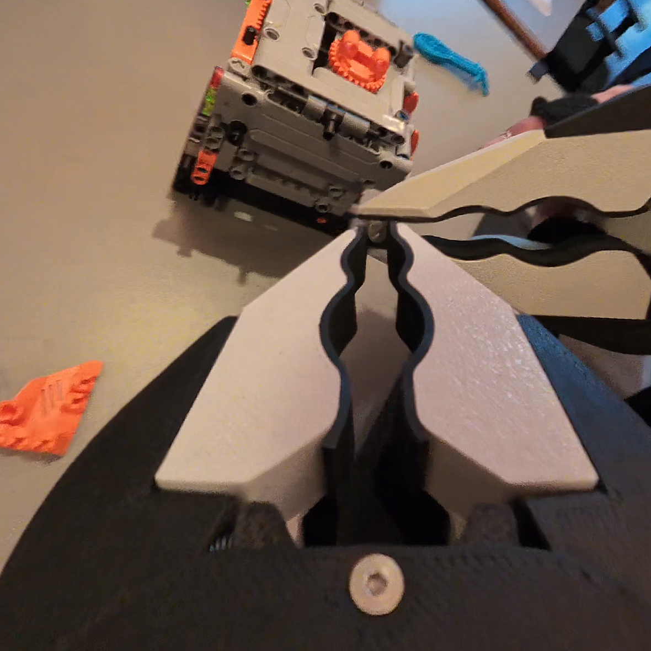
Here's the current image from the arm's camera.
the spot at (128, 127) camera distance: 9.9 inches
farther one between the spot at (456, 420) and the spot at (293, 49): The spot at (293, 49)
distance from camera to the spot at (138, 336): 8.8 inches
range delta the spot at (243, 228) minus the spot at (215, 417): 7.3 inches
d(the spot at (314, 101), the brick-built model located at (308, 102)): 0.1 inches
depth reading for the brick-built model located at (308, 102): 6.8 inches
the spot at (314, 101) z-depth: 6.8 inches
